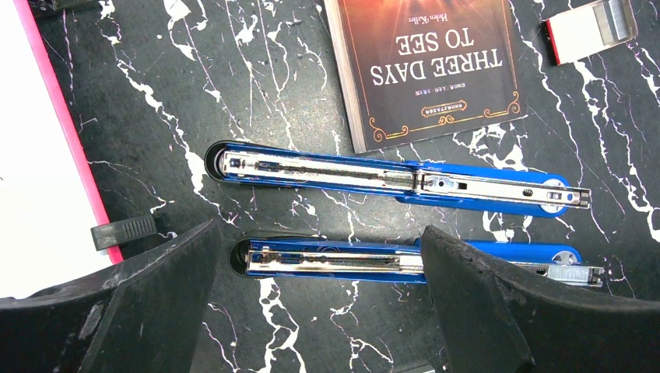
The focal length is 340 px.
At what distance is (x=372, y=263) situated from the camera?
0.230 m

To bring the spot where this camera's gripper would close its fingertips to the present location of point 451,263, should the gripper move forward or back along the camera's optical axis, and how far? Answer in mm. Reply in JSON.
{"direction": "back", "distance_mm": 36}

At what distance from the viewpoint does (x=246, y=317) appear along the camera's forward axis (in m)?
0.242

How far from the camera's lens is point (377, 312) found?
26.1 centimetres

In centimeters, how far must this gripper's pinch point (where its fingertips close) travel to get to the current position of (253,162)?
8.3

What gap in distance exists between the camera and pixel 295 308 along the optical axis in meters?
0.248

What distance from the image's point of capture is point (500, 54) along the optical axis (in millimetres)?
257

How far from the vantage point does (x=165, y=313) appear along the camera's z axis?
0.099m

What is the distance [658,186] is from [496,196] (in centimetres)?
19.0

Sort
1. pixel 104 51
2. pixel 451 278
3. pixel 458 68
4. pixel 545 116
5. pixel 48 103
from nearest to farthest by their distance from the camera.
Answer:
pixel 451 278 → pixel 48 103 → pixel 104 51 → pixel 458 68 → pixel 545 116

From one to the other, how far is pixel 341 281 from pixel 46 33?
0.255m

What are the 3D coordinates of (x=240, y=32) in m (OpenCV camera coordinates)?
(-0.057, -0.109, 0.231)

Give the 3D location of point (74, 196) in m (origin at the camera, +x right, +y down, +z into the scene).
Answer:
(-0.132, 0.003, 0.176)

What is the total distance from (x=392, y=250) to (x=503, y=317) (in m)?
0.153

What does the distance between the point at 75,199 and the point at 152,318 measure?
12.3 centimetres

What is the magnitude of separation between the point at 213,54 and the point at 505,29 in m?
0.220

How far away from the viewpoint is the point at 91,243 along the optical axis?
179mm

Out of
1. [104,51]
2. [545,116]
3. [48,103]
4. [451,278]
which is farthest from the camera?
[545,116]

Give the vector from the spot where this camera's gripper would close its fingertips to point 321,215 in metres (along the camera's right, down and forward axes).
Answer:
(0.000, 0.001, 0.099)

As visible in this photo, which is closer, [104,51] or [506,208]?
[104,51]

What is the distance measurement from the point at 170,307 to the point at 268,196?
142 mm

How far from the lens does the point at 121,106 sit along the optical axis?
0.719 feet

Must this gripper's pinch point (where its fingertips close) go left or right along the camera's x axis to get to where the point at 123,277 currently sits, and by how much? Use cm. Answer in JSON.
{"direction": "left", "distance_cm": 4.8}

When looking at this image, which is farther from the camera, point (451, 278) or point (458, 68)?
point (458, 68)

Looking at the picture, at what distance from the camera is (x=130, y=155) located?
22.2 cm

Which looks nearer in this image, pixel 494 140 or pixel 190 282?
pixel 190 282

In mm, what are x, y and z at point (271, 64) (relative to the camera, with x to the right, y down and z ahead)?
(-37, -88, 236)
